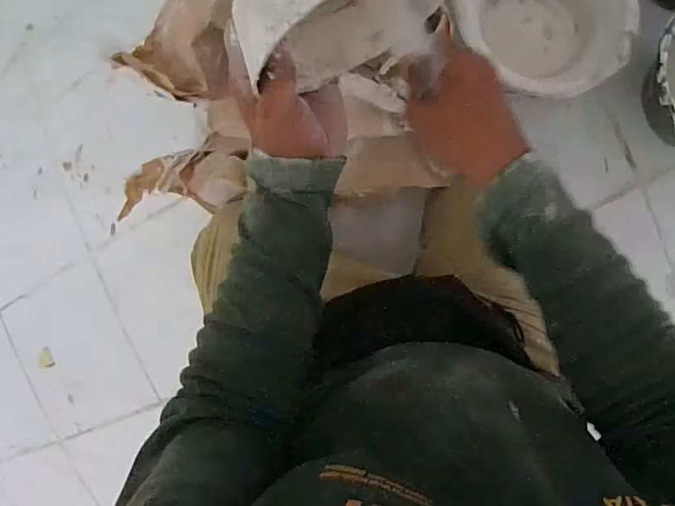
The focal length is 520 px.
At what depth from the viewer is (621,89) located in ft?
2.397

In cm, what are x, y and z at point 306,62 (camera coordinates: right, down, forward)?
(-2.3, -13.4, 34.8)

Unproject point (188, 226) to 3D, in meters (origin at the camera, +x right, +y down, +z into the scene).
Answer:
(-0.255, -0.044, 0.861)

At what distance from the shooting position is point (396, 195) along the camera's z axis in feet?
2.203

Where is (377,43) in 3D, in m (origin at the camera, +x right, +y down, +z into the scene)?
(0.029, -0.155, 0.360)

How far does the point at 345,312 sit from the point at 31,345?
76.9 cm

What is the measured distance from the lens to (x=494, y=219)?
32.5cm

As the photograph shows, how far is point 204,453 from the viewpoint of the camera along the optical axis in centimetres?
30.3

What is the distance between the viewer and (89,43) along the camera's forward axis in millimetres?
825

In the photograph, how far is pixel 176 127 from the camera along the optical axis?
837mm

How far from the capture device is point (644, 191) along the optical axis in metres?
0.720

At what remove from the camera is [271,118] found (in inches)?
12.02

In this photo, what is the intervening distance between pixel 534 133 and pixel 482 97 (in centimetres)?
52.2

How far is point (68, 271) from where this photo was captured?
0.886 m

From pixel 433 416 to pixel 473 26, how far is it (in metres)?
0.505
